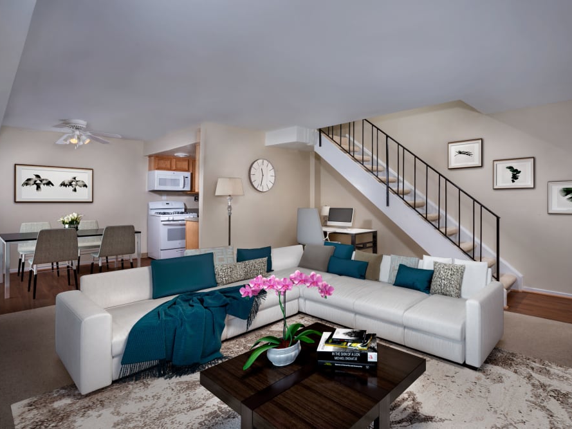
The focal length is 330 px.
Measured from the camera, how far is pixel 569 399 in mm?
2110

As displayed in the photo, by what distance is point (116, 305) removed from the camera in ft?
9.43

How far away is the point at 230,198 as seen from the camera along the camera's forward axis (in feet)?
18.1

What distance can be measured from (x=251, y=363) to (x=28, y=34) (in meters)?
2.86

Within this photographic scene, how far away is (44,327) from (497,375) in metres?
4.14

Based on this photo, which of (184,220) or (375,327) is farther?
(184,220)

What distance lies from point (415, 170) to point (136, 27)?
14.9ft

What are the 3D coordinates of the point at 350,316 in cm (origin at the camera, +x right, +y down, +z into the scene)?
(63, 98, 318)

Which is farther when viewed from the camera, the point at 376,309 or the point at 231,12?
the point at 376,309

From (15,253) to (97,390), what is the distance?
5.18 meters

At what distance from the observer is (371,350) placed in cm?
188

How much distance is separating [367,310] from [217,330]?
134 centimetres

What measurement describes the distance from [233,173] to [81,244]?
2690mm

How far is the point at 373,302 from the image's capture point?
3.00m

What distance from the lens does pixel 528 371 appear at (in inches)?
96.7

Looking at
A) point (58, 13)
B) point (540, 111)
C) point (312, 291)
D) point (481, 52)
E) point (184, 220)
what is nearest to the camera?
point (58, 13)

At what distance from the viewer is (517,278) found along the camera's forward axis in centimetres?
470

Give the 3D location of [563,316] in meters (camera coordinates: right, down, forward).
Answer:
(3.06, 1.13, 3.61)

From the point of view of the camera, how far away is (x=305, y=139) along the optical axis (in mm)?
5752

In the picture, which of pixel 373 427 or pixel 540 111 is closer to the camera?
pixel 373 427

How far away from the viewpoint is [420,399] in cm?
214

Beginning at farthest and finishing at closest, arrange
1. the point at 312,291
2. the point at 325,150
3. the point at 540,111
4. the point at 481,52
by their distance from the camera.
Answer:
1. the point at 325,150
2. the point at 540,111
3. the point at 312,291
4. the point at 481,52

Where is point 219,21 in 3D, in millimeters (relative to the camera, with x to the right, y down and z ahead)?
(-457, -1338, 2316)
